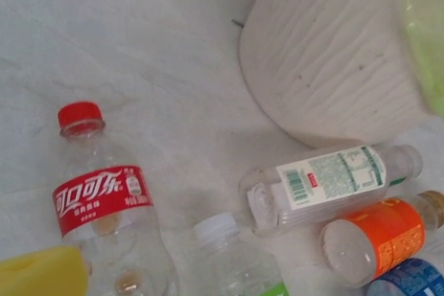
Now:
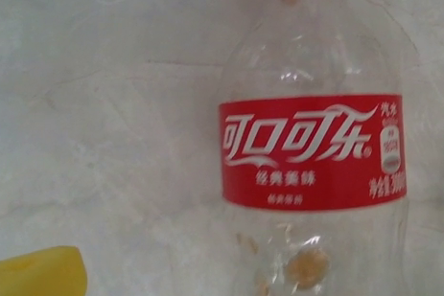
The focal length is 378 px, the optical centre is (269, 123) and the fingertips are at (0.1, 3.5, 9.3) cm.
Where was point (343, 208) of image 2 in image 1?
[115, 211]
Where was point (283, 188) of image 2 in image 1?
[86, 212]
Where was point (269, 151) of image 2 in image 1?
[77, 199]
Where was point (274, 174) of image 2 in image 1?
[81, 208]
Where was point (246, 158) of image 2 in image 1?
[68, 207]
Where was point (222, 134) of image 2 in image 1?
[55, 205]
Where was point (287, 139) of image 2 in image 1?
[84, 191]
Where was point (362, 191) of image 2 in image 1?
[122, 203]
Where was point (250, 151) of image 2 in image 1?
[69, 204]
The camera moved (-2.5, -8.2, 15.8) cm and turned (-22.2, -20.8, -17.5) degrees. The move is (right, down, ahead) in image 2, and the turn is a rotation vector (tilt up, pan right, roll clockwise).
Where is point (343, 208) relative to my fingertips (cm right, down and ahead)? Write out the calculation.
Match in image 1: (115, 211)
Lens distortion: small
Without the rotation = (115, 211) rotated by (22.2, 20.8, 17.5) degrees = (263, 35)
Parallax in y = 35 - 208 = -173 px
Pixels from centre = 35 - 123 = -88 px
Depth = (focal length × move down - pixels from centre × move ahead) / parallax = (378 × (-8.2) - (-88) × 15.8) / (-173) = (-3099.6 - (-1390.4)) / (-173) = -1709.2 / (-173) = 9.9 cm
Right of the camera = (x - centre x) × depth / focal length = (343 - 269) × 9.9 / 378 = 1.9 cm
Down from the camera = (y - centre y) × depth / focal length = (208 - 123) × 9.9 / 378 = 2.2 cm
Offset = (right, down, depth) - fingertips = (1.9, 2.2, 9.9) - (0.1, 3.5, 9.3) = (1.8, -1.3, 0.6) cm
Between the fingers? maybe
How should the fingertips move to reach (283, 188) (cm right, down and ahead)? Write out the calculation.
Match in image 1: (86, 212)
Lens distortion: small
Without the rotation = (86, 212) rotated by (22.2, 20.8, 17.5) degrees = (240, 29)
Parallax in y = 29 - 188 = -159 px
Pixels from centre = 29 - 123 = -94 px
Depth = (focal length × move down - pixels from centre × move ahead) / parallax = (378 × (-8.2) - (-94) × 15.8) / (-159) = (-3099.6 - (-1485.2)) / (-159) = -1614.4 / (-159) = 10.2 cm
Right of the camera = (x - centre x) × depth / focal length = (283 - 269) × 10.2 / 378 = 0.4 cm
Down from the camera = (y - centre y) × depth / focal length = (188 - 123) × 10.2 / 378 = 1.8 cm
Offset = (right, down, depth) - fingertips = (0.4, 1.8, 10.2) - (0.1, 3.5, 9.3) = (0.3, -1.7, 0.9) cm
Between the fingers? no
